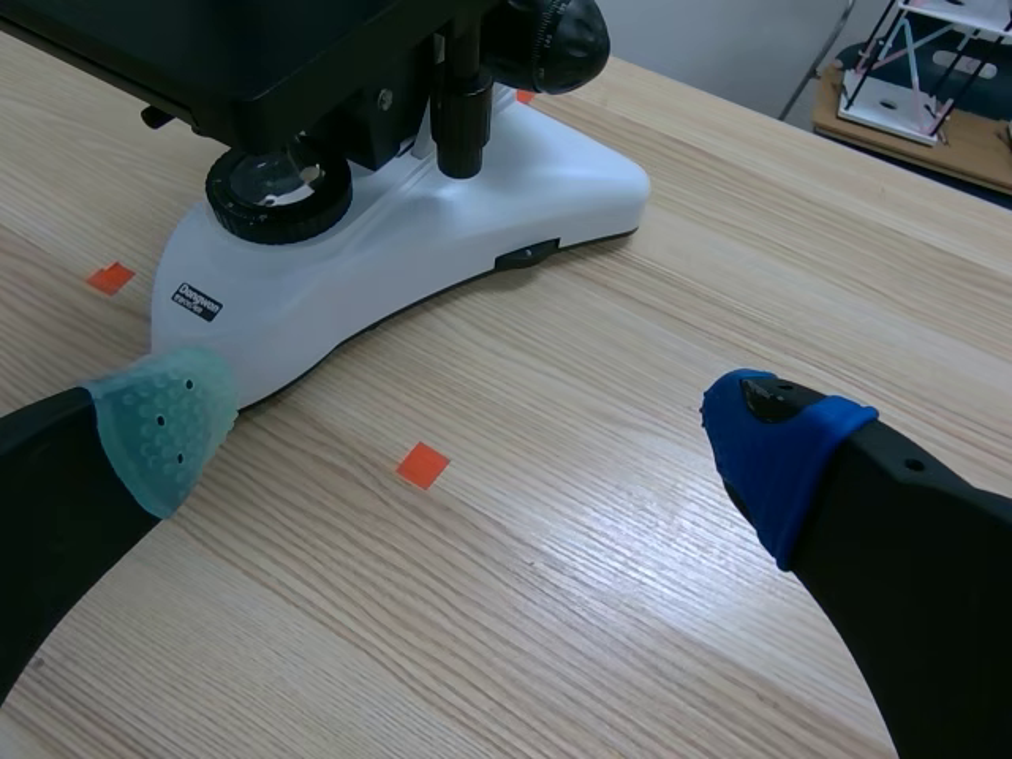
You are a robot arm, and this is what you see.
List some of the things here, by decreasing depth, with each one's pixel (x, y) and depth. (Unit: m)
- white metal stand: [911, 114], 1.001 m
- orange tape square: [108, 280], 0.346 m
- white metal stand: [410, 233], 0.306 m
- orange tape square: [422, 465], 0.304 m

